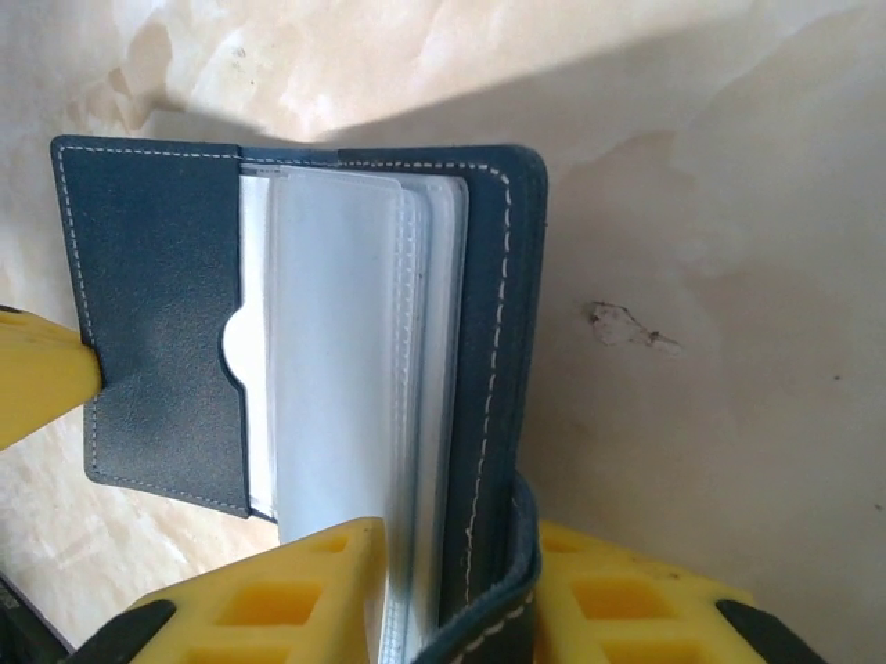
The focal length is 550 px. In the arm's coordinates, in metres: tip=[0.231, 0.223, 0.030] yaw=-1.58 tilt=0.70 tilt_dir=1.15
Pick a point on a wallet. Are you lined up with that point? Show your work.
Wallet: pixel (309, 318)
Spot straight below the gripper: (446, 543)
Error right in the picture ≈ -0.040 m
Error up in the picture ≈ 0.035 m
Picture right, in the arm's axes = (cos(yaw), sin(yaw)) = (cos(-1.58), sin(-1.58)) = (-0.009, -1.000)
Picture up, in the arm's axes = (-sin(yaw), cos(yaw)) = (1.000, -0.009)
Move = error right × picture right + error up × picture up = -0.040 × (-0.009, -1.000) + 0.035 × (1.000, -0.009) = (0.035, 0.040) m
Target = tip + move = (0.231, 0.223) + (0.035, 0.040) = (0.266, 0.263) m
Length of the move = √(0.035² + 0.040²) = 0.053 m
Lined up (within 0.02 m)? 0.053 ≥ 0.02, so no
